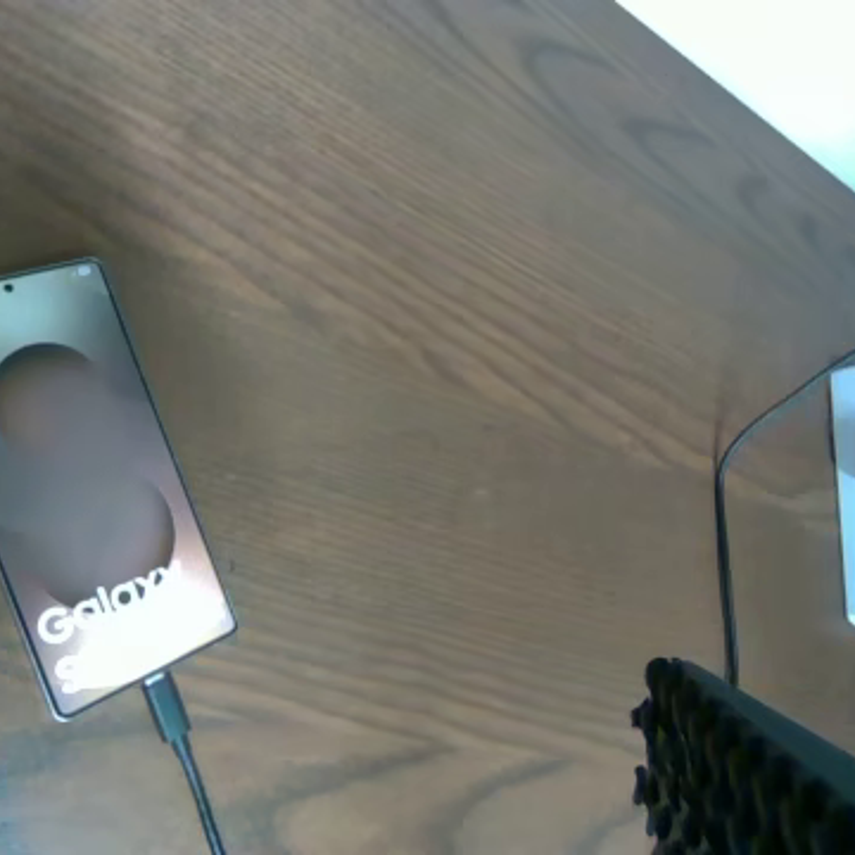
In gripper-forward terms, how far away is the phone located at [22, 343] from the tips? Report lengths in millimetres. Return JSON.
=> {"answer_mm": 202}
how far sideways is the phone from the tool tip
Report lengths in millimetres. Return JSON. Positive means right.
=> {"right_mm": -110}
